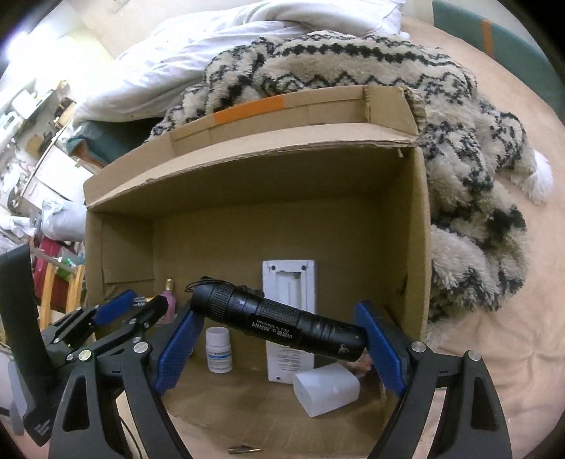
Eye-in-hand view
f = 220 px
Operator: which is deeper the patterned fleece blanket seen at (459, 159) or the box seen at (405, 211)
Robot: patterned fleece blanket
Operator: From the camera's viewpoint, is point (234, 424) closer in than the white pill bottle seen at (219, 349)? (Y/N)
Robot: Y
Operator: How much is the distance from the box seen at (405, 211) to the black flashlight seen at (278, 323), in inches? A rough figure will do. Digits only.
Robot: 3
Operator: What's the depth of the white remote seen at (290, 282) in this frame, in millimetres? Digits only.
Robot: 183
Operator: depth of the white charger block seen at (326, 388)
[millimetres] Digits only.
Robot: 135
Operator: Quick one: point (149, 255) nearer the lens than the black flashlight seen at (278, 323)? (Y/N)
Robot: N
